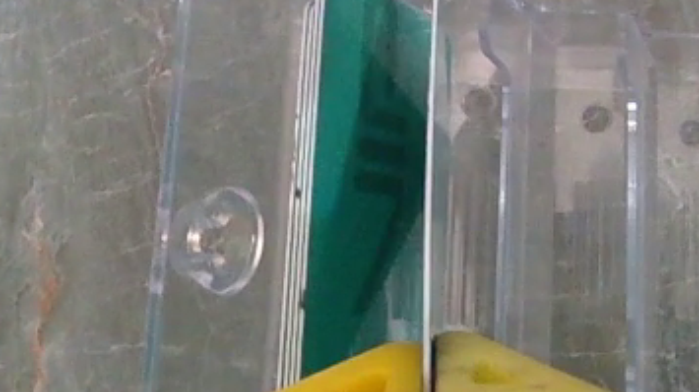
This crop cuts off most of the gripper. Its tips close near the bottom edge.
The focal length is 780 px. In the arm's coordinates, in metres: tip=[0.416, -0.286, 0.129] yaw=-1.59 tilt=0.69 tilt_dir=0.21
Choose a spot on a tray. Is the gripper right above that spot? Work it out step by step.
Tray: pixel (233, 129)
Where the gripper would land: (523, 316)
Gap right in the picture ≈ -0.083 m
Gap up in the picture ≈ 0.052 m
Picture right, in the arm's axes = (cos(yaw), sin(yaw)) = (cos(-1.59), sin(-1.59)) = (-0.019, -1.000)
Picture up, in the arm's axes = (-sin(yaw), cos(yaw)) = (1.000, -0.019)
Move = gap right · picture right + gap up · picture up = -0.083 · (-0.019, -1.000) + 0.052 · (1.000, -0.019) = (0.054, 0.082) m
Goal = tip + move = (0.416, -0.286) + (0.054, 0.082) = (0.470, -0.204) m
Length of the move = √(0.054² + 0.082²) = 0.098 m
Lined up (within 0.02 m)? 0.098 ≥ 0.02, so no
